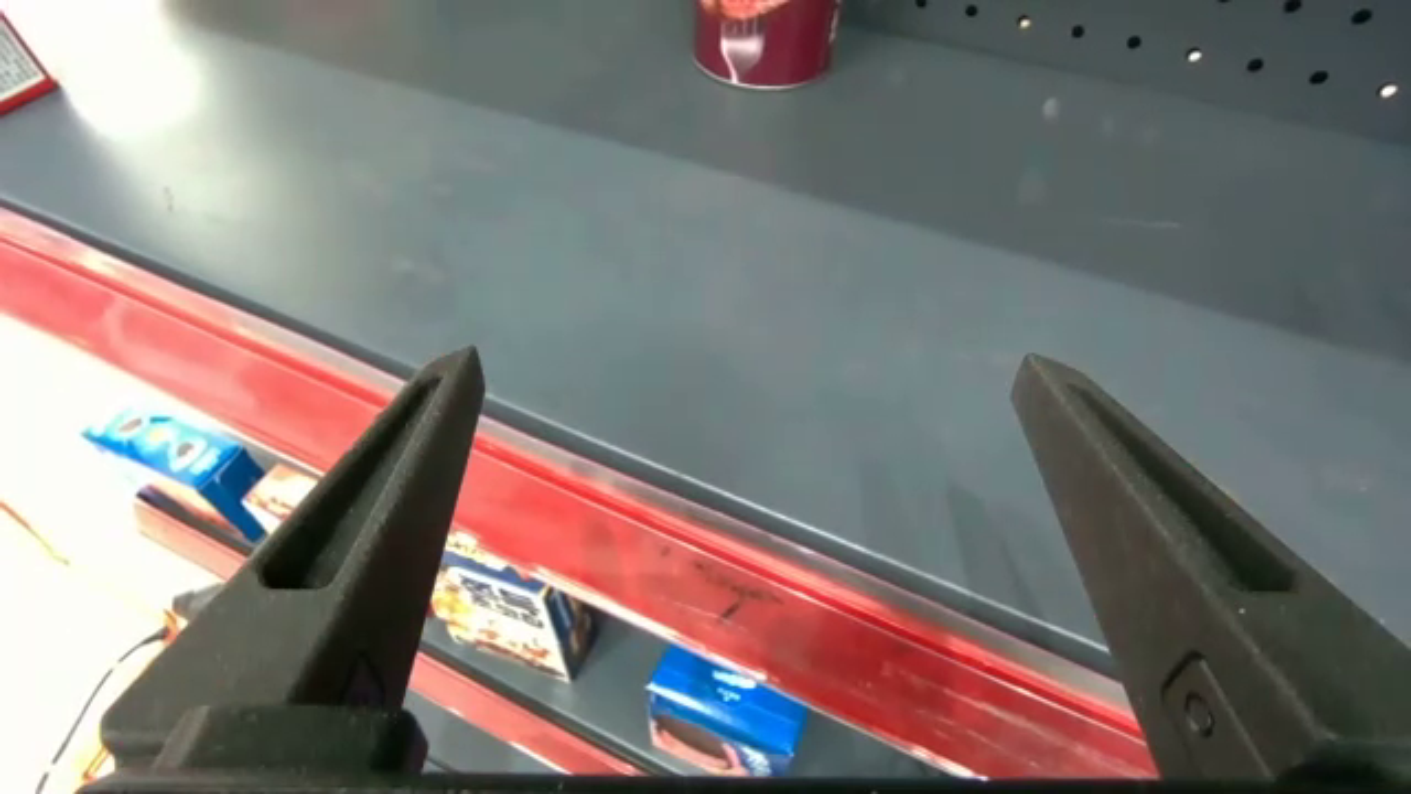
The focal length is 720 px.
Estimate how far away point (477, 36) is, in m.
0.35
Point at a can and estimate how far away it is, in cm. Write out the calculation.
Position in the image: (761, 36)
Edges: (695, 44), (830, 44)
Apparent size = 830 - 695 = 135 px
Physical size ~ 6.2 cm
Depth = focal length * physical size / apparent size = 720 * 6.2 / 135 = 33.1 cm
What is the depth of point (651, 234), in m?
0.27
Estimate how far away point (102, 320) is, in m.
0.26
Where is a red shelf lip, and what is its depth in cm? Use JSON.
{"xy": [977, 702], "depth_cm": 18.2}
